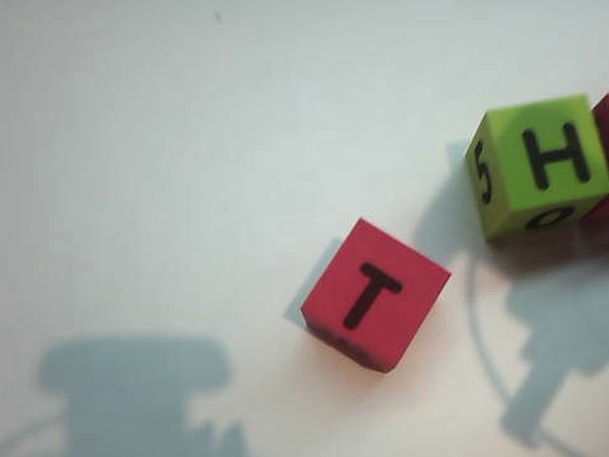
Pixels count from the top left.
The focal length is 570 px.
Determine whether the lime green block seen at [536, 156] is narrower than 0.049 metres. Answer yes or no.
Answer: no
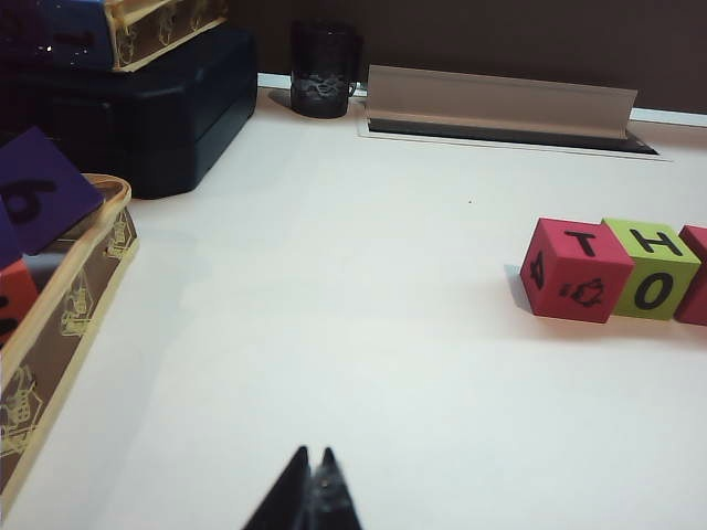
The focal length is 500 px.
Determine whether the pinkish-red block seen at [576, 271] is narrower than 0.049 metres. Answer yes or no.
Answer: no
